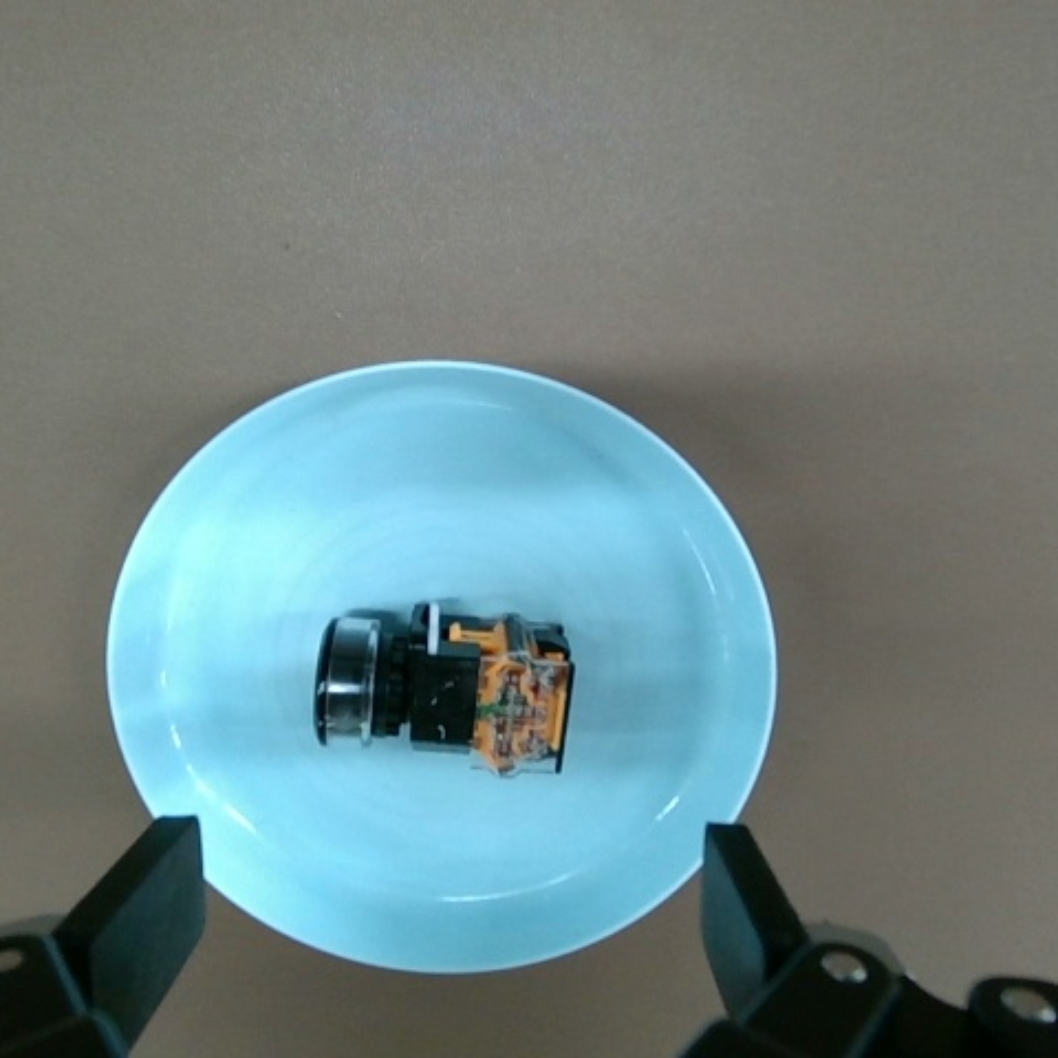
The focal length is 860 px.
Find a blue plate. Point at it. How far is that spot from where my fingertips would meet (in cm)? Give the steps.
Where the fingertips would meet: pixel (460, 843), depth: about 16.4 cm
Blue plate: pixel (470, 486), depth: about 23.7 cm
Forward = object depth - fingertip depth = 23.7 - 16.4 = 7.3 cm
Right of the fingertips: about -0.2 cm
Down from the fingertips: about -7.3 cm
Straight-line distance = sqrt(forward^2 + right^2 + down^2) = sqrt(7.3^2 + (-0.2)^2 + (-7.3)^2) = 10.3 cm
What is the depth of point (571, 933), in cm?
26.1
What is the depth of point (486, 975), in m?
0.28
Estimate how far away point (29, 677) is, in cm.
25.3
